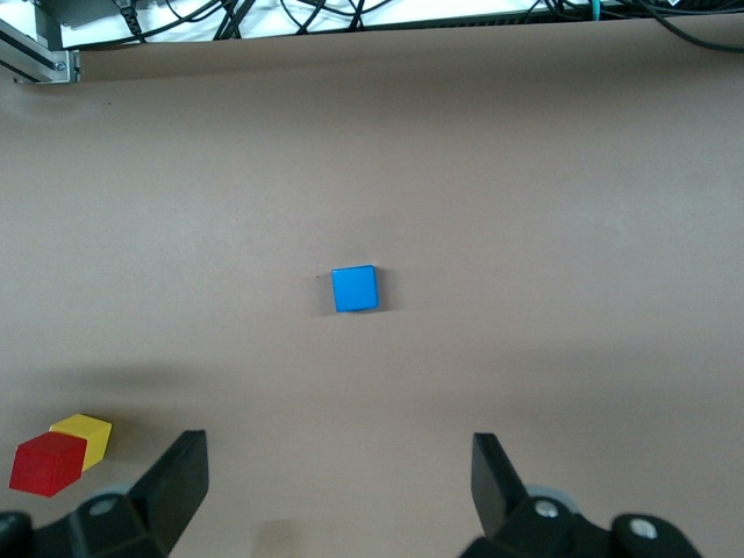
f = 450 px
Which way does the small bright yellow matte cube seen at (91, 429) slide in the picture if it's pulled away from the blue block seen at (355, 285), left or right?
left
If the red cube seen at (48, 465) and the blue block seen at (355, 285) traded places, would the red cube seen at (48, 465) then be on the right or left of the blue block seen at (355, 285) in the photo?
right
Stitching this image onto the right end of a panorama, would the small bright yellow matte cube seen at (91, 429) sit nearer the stitch line than the far edge?
yes
Treating the image as a 2D array with row 0 at the bottom, is the blue block seen at (355, 285) in a higher-numbered row than the red cube seen at (48, 465)?
yes
